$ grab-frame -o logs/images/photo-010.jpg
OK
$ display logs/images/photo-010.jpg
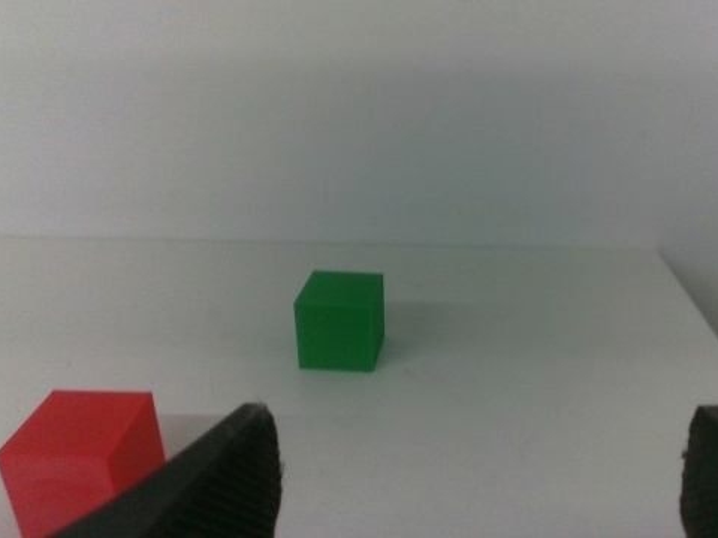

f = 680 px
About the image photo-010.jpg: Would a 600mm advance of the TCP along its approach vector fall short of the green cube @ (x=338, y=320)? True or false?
False.
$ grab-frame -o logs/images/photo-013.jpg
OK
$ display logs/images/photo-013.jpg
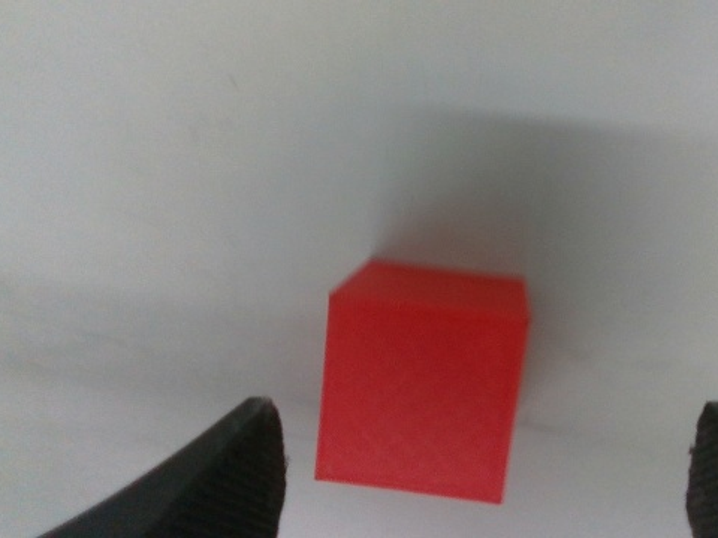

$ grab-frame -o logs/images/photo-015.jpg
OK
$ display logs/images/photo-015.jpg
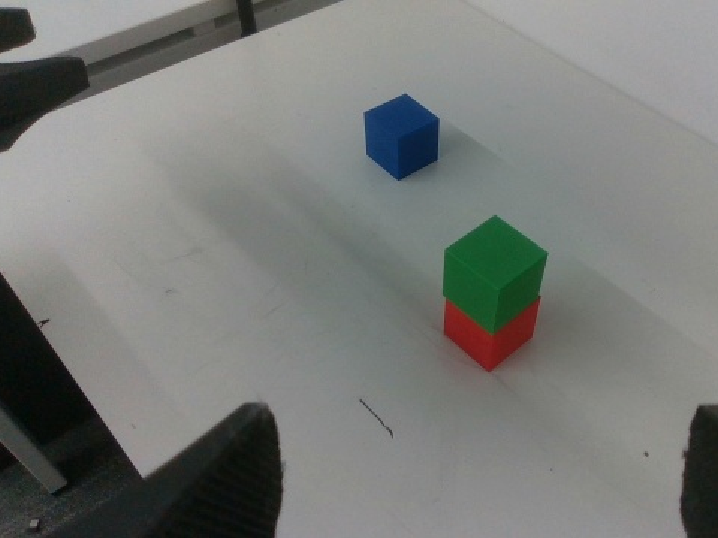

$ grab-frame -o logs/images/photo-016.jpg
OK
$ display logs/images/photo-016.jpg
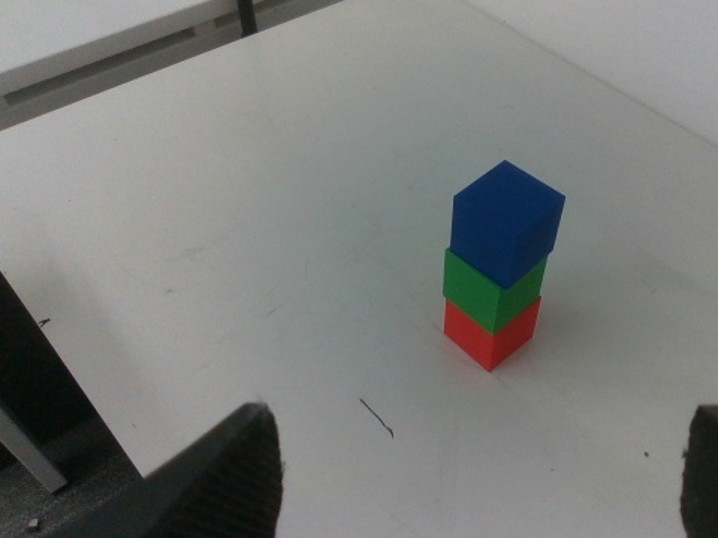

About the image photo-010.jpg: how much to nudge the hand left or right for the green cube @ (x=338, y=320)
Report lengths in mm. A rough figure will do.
Left by 82mm.
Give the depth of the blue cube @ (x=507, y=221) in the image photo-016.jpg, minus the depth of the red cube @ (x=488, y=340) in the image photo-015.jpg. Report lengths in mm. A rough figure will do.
-88mm.
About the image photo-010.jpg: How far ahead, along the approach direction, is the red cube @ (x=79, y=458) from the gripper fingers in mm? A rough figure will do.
164mm.
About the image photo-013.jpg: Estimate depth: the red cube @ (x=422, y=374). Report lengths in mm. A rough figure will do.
161mm.
